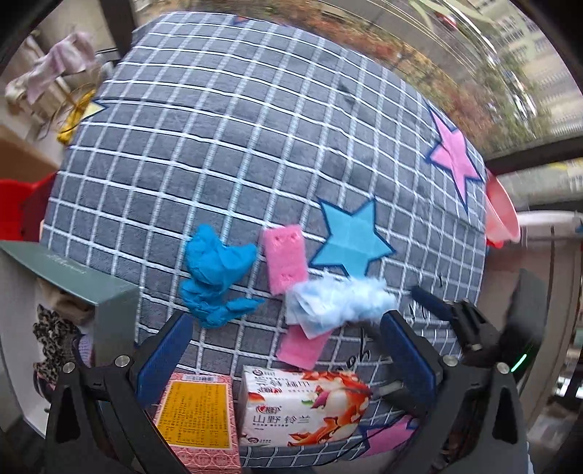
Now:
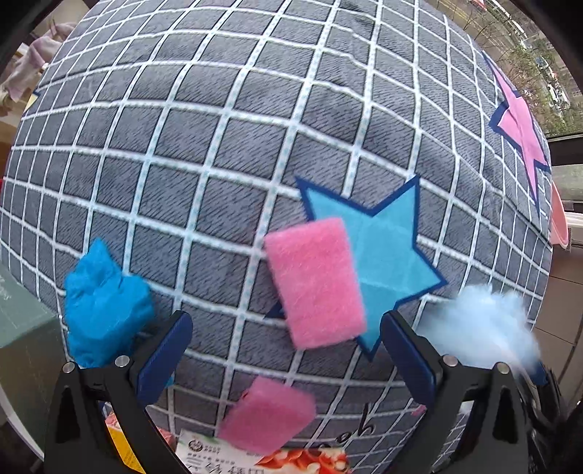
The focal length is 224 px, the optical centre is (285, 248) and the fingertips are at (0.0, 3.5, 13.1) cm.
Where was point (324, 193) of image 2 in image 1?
[330, 205]
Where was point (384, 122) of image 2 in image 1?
[357, 169]
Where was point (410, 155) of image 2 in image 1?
[370, 185]
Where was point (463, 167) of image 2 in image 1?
[402, 189]
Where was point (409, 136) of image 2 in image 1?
[370, 175]
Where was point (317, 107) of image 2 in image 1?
[326, 162]
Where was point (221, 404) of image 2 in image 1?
[276, 332]
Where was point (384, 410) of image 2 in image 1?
[373, 336]
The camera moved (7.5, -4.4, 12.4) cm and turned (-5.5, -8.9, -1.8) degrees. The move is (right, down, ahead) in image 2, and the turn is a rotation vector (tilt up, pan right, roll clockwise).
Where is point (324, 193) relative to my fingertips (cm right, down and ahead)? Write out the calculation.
In image 1: (330, 205)
Lens distortion: small
With the camera's turn undone = (330, 205) rotated by (5.5, 8.9, 1.8) degrees = (371, 182)
Parallax in x = 371 - 324 = 47 px
Pixels from centre = 371 - 285 = 86 px
Depth = (focal length * move right - pixels from centre * move ahead) / parallax = (224 * 7.5 - 86 * 12.4) / 47 = (1680 - 1066.4) / 47 = 613.6 / 47 = 13.1 cm
Right of the camera = (x - centre x) * depth / focal length = (324 - 285) * 13.1 / 224 = 2.3 cm
Down from the camera = (y - centre y) * depth / focal length = (193 - 248) * 13.1 / 224 = -3.2 cm
Offset = (right, down, depth) - fingertips = (2.3, -3.2, 13.1) - (0.0, 3.5, 13.1) = (2.3, -6.7, 0.0) cm
Between the fingers? no
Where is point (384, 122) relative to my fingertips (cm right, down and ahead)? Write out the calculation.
In image 1: (357, 169)
Lens distortion: too large to triangulate
Depth by eye ≈ 12.6 cm
Right of the camera ≈ 6.8 cm
Down from the camera ≈ -8.7 cm
Offset = (right, down, depth) - fingertips = (6.8, -8.7, 12.6) - (0.0, 3.5, 13.1) = (6.8, -12.2, -0.5) cm
Between the fingers? no
